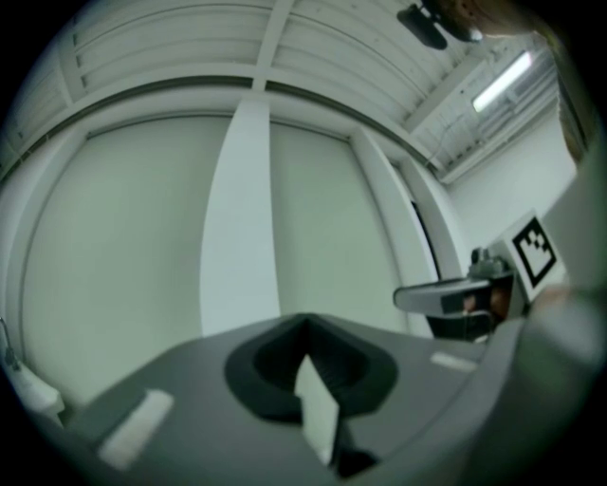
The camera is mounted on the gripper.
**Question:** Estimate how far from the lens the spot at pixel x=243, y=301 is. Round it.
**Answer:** Somewhere near 33 centimetres.

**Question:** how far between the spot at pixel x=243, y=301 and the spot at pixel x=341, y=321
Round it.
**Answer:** Somewhere around 31 centimetres.

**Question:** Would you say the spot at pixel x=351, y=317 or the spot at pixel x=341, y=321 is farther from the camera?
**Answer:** That's the spot at pixel x=351, y=317.

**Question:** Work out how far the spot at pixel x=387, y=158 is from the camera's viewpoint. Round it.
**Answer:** Close to 143 centimetres.

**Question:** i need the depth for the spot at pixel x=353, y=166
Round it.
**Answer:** It's about 103 centimetres away.

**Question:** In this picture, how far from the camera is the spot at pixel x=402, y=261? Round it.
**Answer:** 79 centimetres.

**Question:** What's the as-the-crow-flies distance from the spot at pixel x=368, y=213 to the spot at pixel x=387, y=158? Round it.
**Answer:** My estimate is 115 centimetres.

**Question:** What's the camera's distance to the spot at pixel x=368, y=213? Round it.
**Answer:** 88 centimetres.

